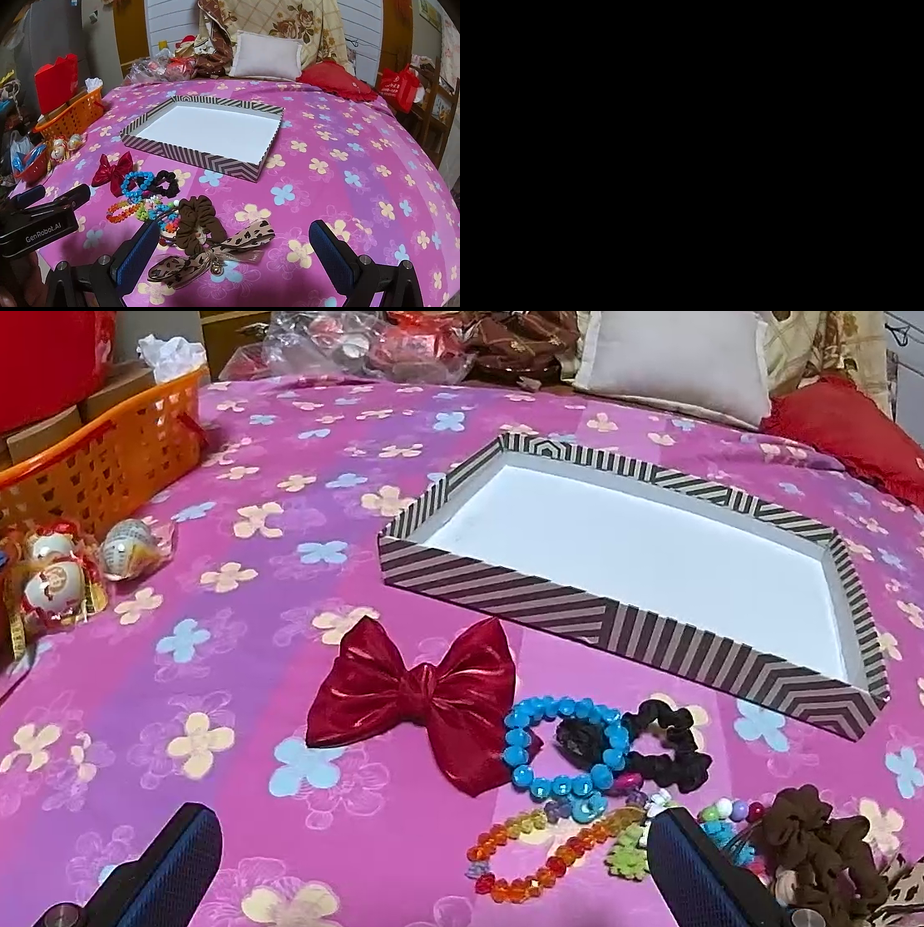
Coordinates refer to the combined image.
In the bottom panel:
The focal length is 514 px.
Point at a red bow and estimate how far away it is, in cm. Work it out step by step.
Pixel: (414, 696)
Edges: (313, 700), (512, 709)
Size in the image = √((512 - 313)² + (709 - 700)²) = 199 px
Physical size ≈ 9.6 cm
Depth = focal length · physical size / size in the image = 514 · 9.6 / 199 = 24.8 cm
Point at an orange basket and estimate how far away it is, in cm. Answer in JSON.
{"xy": [99, 463], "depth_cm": 37.1}
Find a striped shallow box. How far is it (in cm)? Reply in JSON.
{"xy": [524, 601], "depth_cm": 28.7}
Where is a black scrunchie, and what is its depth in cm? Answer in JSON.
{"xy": [673, 738], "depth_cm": 22.7}
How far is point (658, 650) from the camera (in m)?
0.264
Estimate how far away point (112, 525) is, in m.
0.419
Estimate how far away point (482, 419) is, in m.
0.579
